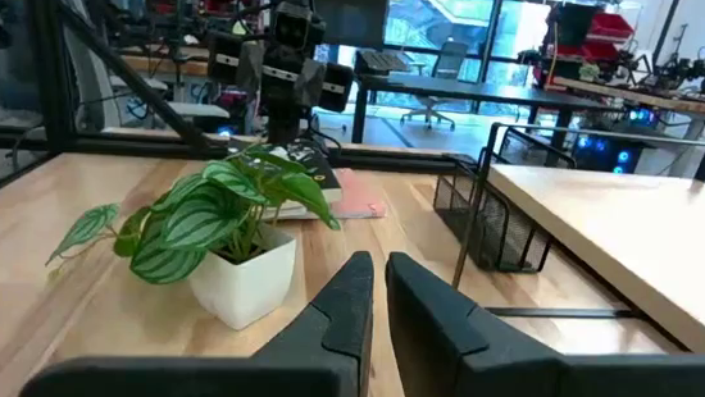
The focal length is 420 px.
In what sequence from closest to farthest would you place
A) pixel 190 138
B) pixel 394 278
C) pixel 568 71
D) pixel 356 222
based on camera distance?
pixel 394 278 < pixel 356 222 < pixel 190 138 < pixel 568 71

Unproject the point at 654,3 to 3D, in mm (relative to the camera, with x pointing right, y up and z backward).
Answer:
(3038, 1966, -4202)

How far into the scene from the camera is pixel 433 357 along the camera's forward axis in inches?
2.63

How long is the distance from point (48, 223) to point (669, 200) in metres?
0.601

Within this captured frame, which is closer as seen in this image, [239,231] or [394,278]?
[394,278]

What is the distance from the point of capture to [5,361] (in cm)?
28.5

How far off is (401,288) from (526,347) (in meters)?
0.030

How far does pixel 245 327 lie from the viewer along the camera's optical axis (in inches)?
13.53

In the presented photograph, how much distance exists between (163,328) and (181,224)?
112 millimetres

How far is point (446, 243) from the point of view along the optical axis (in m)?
0.531

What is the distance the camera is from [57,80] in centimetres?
66.6

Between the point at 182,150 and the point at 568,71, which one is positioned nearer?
the point at 182,150

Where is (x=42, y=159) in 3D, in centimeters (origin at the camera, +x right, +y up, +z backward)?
(-50.1, 6.3, -66.5)

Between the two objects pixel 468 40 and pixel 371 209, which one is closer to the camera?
pixel 371 209

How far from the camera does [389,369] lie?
1.046 ft

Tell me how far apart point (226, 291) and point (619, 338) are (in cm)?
35.7

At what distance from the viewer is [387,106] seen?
4.375 meters

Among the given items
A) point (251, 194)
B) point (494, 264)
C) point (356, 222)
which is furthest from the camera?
point (356, 222)

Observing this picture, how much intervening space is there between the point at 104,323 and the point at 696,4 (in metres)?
5.403

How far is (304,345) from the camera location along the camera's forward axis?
0.061m

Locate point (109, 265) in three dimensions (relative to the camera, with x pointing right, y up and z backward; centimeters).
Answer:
(-23.8, -6.6, -40.3)

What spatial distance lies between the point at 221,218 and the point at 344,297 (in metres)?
0.230

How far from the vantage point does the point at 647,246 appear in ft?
0.733
